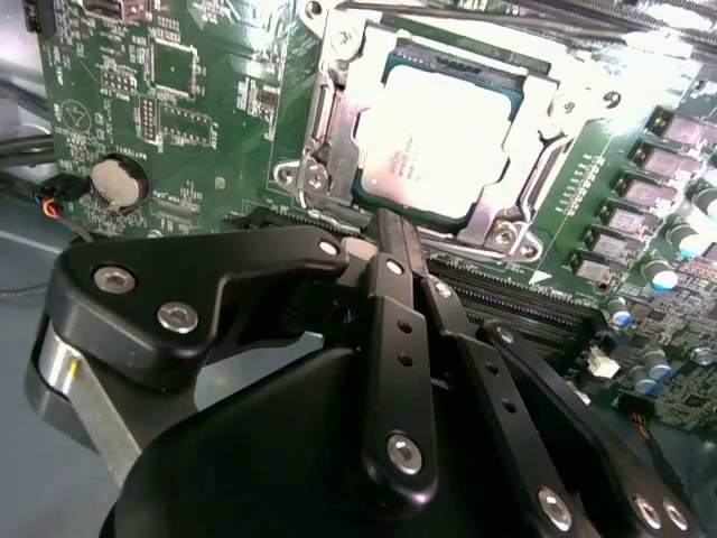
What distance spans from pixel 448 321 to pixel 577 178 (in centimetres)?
7.5

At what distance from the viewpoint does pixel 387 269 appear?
115 mm

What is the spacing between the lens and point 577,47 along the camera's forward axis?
12.7cm

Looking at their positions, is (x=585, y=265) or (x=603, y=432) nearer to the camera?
(x=603, y=432)

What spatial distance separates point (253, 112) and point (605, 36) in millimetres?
112

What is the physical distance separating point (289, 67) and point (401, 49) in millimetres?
38

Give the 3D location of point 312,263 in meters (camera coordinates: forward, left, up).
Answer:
(0.104, 0.010, 0.000)

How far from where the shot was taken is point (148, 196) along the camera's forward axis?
7.19 inches

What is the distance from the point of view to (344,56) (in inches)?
5.34

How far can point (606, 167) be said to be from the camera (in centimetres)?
14.4

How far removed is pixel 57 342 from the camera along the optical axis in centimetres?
7.1

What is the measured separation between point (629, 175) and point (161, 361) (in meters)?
0.145

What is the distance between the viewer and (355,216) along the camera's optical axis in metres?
0.165

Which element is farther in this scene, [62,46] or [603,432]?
[62,46]

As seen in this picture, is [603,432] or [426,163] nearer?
[603,432]

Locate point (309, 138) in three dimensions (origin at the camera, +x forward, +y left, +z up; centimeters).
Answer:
(15.1, 1.6, 4.3)

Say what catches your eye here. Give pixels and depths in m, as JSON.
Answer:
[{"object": "cpu", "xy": [441, 136], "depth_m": 0.141}, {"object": "coin battery", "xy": [118, 183], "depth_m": 0.175}, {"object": "green motherboard", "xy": [202, 90], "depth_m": 0.155}]

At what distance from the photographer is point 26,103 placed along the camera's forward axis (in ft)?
0.605
